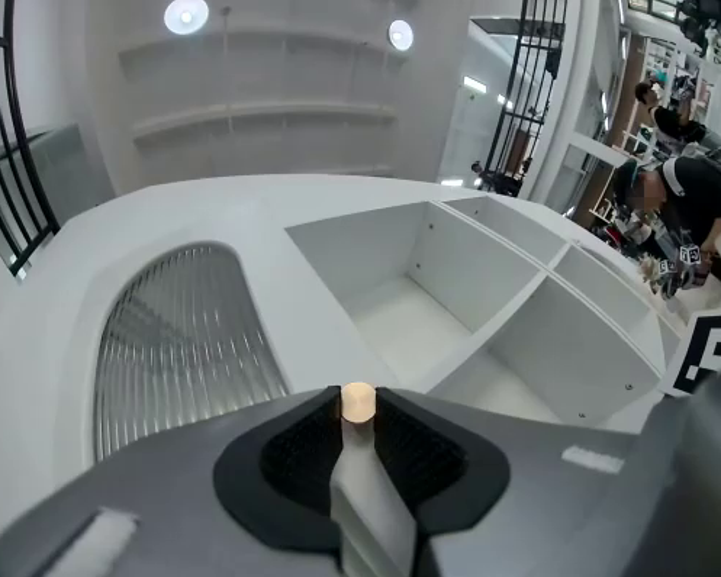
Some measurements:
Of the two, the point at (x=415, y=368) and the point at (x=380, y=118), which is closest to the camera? The point at (x=415, y=368)
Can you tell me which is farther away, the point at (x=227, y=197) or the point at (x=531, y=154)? The point at (x=531, y=154)
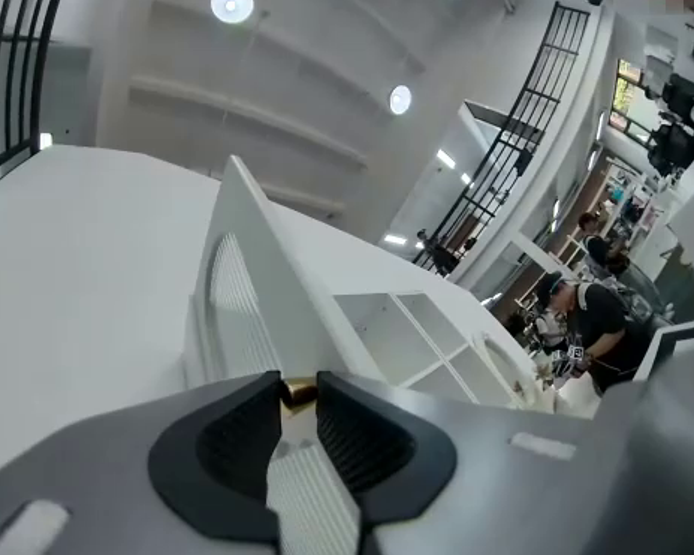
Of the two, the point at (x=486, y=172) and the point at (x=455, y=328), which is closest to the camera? The point at (x=455, y=328)
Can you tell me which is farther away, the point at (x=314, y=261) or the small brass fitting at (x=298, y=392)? The point at (x=314, y=261)
